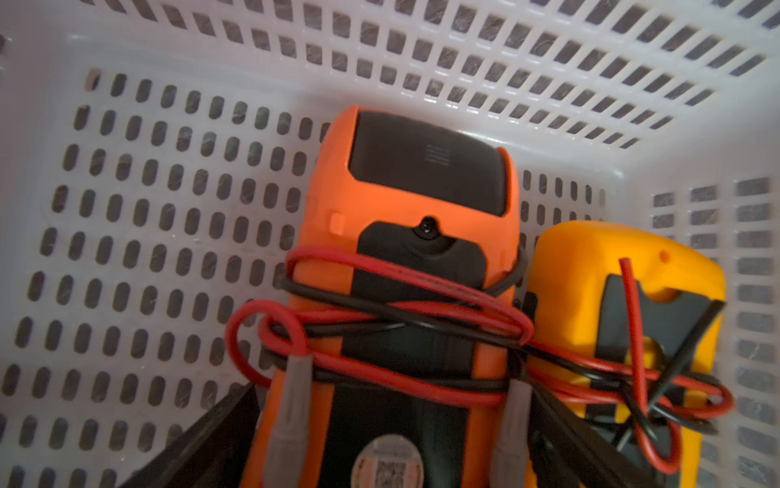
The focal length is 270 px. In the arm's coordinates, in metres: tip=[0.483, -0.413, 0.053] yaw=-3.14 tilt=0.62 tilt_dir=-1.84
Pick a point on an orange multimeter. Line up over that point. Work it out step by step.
Orange multimeter: at (406, 202)
Going straight down, the gripper lands at: (387, 397)
Gap right in the image ~ 0.003 m
Gap up in the image ~ 0.060 m
Image right, in the arm's axes = (cos(yaw), sin(yaw)) = (cos(-3.14), sin(-3.14)) = (-1.000, -0.002)
Image up, in the arm's axes = (-sin(yaw), cos(yaw)) = (0.002, -1.000)
Move = gap right * image right + gap up * image up = 0.003 * (-1.000, -0.002) + 0.060 * (0.002, -1.000) = (-0.003, -0.060) m
Goal = tip + move = (0.483, -0.413) + (-0.003, -0.060) = (0.480, -0.473) m
Length of the move = sqrt((-0.003)**2 + (-0.060)**2) = 0.060 m
Lined up to begin with (within 0.02 m)? 0.060 >= 0.02, so no
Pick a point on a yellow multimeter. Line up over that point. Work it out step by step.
Yellow multimeter: at (590, 262)
Going straight down, the gripper lands at: (387, 397)
Gap right in the image ~ 0.071 m
Gap up in the image ~ 0.043 m
Image right, in the arm's axes = (cos(yaw), sin(yaw)) = (cos(-3.14), sin(-3.14)) = (-1.000, -0.002)
Image up, in the arm's axes = (-sin(yaw), cos(yaw)) = (0.002, -1.000)
Move = gap right * image right + gap up * image up = 0.071 * (-1.000, -0.002) + 0.043 * (0.002, -1.000) = (-0.071, -0.043) m
Goal = tip + move = (0.483, -0.413) + (-0.071, -0.043) = (0.412, -0.456) m
Length of the move = sqrt((-0.071)**2 + (-0.043)**2) = 0.083 m
Lined up to begin with (within 0.02 m)? 0.083 >= 0.02, so no
